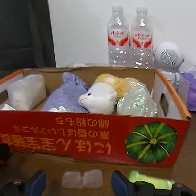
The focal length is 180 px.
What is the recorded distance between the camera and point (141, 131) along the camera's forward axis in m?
0.18

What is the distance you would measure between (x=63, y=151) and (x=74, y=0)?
0.46 meters

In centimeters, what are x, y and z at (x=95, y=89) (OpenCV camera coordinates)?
(-0.4, -1.6, 31.4)

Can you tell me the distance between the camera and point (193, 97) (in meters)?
0.33

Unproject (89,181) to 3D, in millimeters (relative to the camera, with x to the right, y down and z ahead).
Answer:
(-8, 90, 174)

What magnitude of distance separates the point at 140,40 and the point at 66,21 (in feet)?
0.77

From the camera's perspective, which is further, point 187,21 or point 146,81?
point 187,21

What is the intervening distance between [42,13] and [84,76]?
10.03 inches

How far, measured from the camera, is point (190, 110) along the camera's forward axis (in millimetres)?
337

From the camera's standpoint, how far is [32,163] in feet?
0.67

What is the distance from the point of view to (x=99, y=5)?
47.6 centimetres

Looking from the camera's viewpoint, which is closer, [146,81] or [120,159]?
[120,159]

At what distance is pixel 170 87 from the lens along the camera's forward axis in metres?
0.26

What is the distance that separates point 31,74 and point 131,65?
10.38 inches

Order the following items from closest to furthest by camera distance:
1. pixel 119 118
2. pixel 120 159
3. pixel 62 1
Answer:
pixel 119 118
pixel 120 159
pixel 62 1

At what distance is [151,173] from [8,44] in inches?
18.94

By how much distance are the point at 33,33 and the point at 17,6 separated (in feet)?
0.32

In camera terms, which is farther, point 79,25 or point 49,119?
point 79,25

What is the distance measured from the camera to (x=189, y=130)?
27.7 centimetres

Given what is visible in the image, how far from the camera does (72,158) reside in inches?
8.42

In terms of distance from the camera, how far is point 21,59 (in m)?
0.46

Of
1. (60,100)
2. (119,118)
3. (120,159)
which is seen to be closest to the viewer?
(119,118)

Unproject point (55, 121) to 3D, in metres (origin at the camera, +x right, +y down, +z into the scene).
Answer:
(-0.046, 0.025, 0.189)
